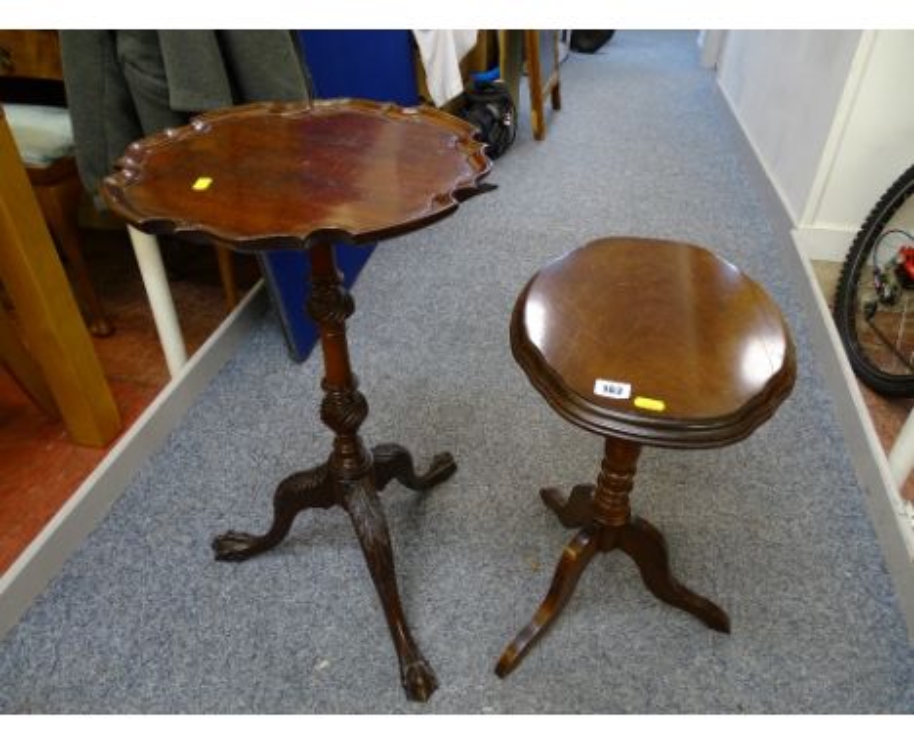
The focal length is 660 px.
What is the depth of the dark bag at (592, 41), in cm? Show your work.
Edge pixels: (570, 38), (612, 38)
Actual size: about 29.3 cm
Size in pixels = 612 - 570 = 42 px
Depth = focal length * actual size / size in pixels = 660 * 29.3 / 42 = 460.4 cm
